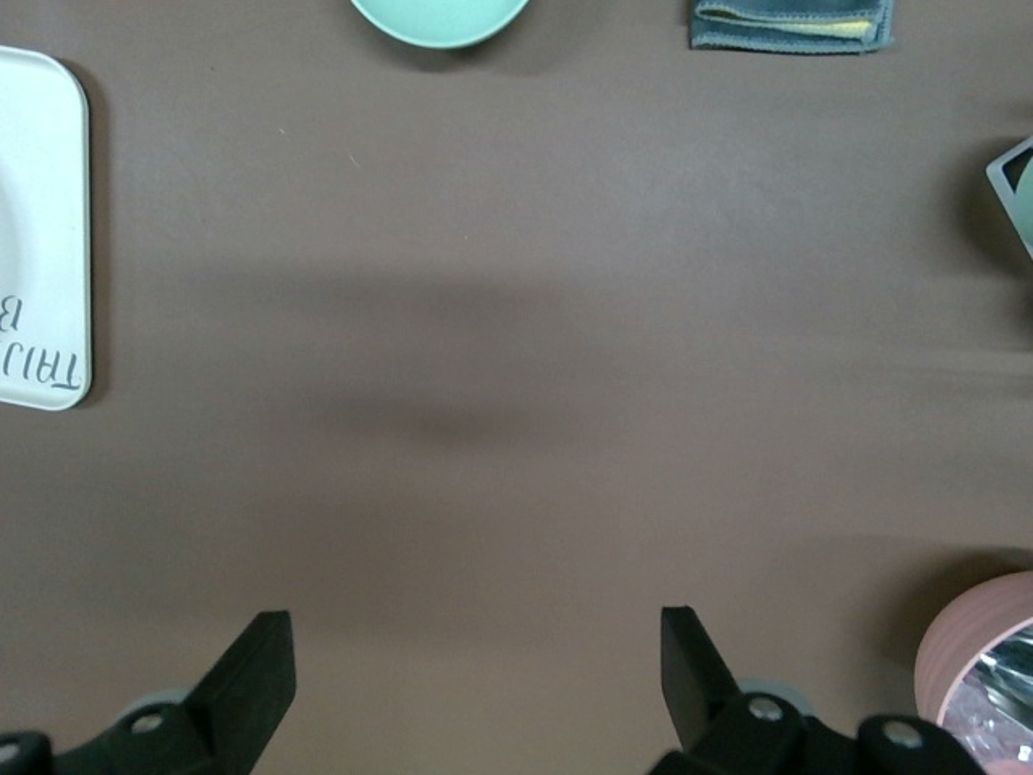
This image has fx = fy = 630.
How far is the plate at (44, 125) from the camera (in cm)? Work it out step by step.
True size ≈ 26.6 cm
Edge pixels: (45, 55), (45, 409)
Size in pixels = 409 − 55 = 354 px
Depth = focal length × true size / size in pixels = 630 × 26.6 / 354 = 47.3 cm
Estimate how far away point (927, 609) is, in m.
0.484
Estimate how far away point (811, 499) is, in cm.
47.2
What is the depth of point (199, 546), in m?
0.531
